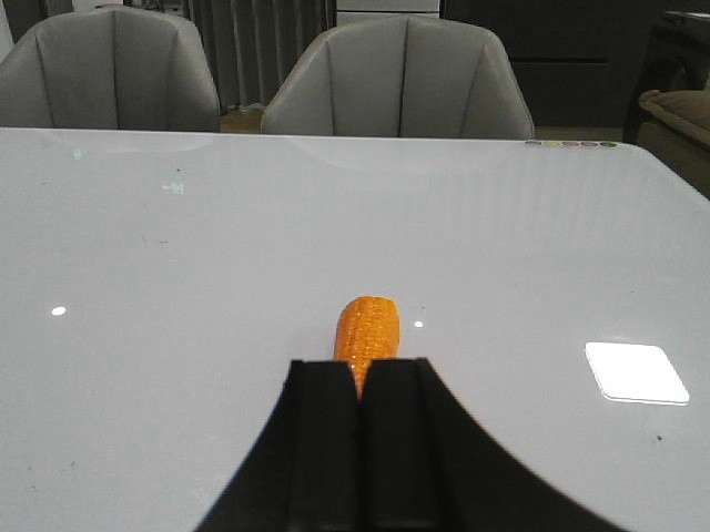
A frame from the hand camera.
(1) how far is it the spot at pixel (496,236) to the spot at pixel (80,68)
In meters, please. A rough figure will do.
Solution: 1.02 m
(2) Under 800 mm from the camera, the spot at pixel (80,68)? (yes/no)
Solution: No
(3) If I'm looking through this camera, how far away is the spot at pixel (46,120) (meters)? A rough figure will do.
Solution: 1.17 m
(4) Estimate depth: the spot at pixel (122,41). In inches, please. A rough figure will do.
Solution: 46 in
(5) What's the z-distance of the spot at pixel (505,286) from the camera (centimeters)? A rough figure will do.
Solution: 48 cm
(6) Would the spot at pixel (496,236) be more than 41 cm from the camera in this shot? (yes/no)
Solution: Yes
